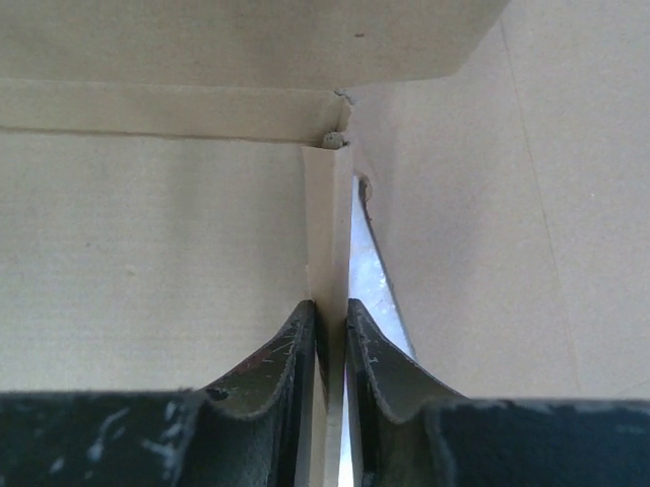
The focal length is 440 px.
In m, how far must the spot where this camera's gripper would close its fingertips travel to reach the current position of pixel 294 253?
0.023

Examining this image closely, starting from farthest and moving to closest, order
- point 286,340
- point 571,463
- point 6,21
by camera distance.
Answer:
point 6,21, point 286,340, point 571,463

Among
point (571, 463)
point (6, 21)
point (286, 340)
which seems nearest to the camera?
point (571, 463)

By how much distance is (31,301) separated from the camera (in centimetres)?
15.1

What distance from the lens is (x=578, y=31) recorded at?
0.139m

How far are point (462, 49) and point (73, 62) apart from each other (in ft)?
0.386

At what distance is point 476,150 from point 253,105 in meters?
0.075

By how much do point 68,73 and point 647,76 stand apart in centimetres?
18.5

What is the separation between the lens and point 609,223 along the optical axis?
0.155m

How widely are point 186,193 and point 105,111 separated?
0.034 m

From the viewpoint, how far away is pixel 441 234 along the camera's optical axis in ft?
0.500

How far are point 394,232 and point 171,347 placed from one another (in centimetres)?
8.9

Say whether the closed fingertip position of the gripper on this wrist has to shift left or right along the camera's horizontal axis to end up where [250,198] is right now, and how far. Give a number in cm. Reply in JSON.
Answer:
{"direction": "left", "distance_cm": 2.7}

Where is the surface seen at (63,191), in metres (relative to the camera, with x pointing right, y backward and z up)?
(-0.083, -0.143, 0.017)

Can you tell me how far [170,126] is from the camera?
0.455 feet

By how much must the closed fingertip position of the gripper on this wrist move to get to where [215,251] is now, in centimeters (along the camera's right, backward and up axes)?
(-3.9, -0.1, 1.9)

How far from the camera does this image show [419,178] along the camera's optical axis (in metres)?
0.147

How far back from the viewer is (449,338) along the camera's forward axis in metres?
0.162

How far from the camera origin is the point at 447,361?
16.5 cm

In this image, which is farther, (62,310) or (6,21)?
(62,310)

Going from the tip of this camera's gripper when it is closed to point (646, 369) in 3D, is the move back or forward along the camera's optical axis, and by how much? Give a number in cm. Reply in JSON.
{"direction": "forward", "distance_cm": 2.2}

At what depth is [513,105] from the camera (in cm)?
14.3

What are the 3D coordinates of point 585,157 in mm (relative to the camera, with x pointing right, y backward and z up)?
(91, -149, 30)

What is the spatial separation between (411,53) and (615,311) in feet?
0.409

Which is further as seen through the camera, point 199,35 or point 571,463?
point 199,35

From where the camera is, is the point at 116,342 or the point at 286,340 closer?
the point at 286,340

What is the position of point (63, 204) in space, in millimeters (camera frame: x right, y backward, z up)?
(-84, -144, 13)
